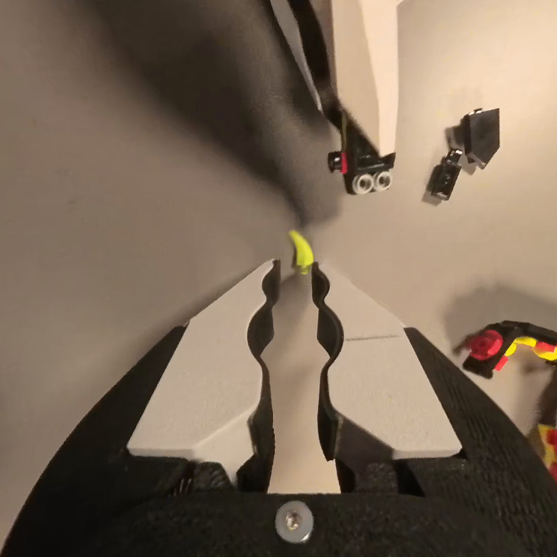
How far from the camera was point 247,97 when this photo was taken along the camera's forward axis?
147mm

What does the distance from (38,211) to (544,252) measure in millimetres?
237

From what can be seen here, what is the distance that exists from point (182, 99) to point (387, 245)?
4.36 inches

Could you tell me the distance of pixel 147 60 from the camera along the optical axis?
0.14 meters

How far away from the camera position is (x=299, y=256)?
15.2cm

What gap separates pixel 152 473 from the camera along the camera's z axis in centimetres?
6.0

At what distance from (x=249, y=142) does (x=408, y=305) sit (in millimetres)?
106

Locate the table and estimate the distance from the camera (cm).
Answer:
[75, 198], 15.3 cm

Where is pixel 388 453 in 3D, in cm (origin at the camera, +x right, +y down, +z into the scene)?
(2.2, 3.4, 6.1)

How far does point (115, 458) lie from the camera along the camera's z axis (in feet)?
0.21

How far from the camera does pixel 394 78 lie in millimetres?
97

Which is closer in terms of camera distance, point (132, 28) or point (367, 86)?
point (367, 86)

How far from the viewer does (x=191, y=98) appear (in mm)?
147

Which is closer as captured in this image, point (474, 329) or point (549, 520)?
point (549, 520)

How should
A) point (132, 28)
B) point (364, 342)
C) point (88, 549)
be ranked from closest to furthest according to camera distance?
point (88, 549) < point (364, 342) < point (132, 28)

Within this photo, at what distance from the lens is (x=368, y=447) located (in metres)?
0.06

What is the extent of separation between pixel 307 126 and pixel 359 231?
0.170 ft

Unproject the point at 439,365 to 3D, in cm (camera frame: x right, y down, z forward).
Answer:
(4.1, 2.2, 8.0)
